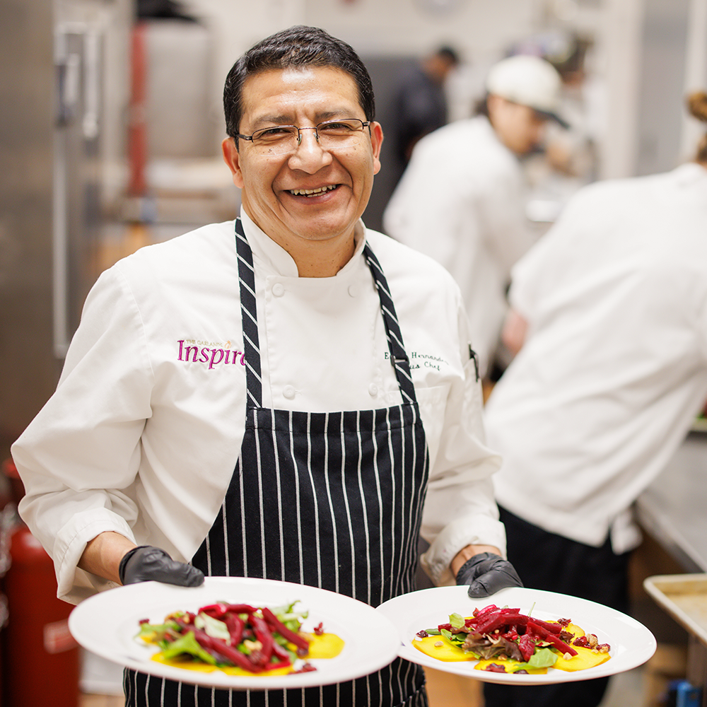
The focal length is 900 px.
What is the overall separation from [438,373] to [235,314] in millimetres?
356

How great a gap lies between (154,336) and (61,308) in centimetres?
168

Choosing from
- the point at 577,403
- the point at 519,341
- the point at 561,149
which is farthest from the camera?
the point at 561,149

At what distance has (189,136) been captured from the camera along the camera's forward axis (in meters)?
7.60

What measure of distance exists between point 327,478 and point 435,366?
280 mm

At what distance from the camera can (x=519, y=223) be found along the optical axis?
13.6 ft

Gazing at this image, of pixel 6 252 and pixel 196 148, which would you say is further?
pixel 196 148

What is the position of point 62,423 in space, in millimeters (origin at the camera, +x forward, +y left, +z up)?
(1302, 419, -101)

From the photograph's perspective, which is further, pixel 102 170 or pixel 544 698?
pixel 102 170

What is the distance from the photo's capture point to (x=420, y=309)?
1.55m

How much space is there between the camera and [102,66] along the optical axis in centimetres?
332

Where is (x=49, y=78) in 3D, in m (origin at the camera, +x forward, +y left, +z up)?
(2.69, 0.91, 0.82)

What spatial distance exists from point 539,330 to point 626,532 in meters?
0.60

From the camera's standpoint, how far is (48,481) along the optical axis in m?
1.33

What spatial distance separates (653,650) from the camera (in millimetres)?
1187

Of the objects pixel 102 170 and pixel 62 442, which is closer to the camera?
pixel 62 442

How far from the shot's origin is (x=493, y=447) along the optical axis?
250 centimetres

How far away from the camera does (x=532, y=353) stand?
8.26 ft

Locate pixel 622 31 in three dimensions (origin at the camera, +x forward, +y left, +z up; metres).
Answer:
(5.00, -1.49, 1.78)

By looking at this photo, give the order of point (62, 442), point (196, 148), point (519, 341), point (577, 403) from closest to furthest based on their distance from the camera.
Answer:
point (62, 442)
point (577, 403)
point (519, 341)
point (196, 148)

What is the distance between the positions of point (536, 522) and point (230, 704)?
4.05 ft

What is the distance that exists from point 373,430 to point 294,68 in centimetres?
56

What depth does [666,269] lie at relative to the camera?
2.22 meters
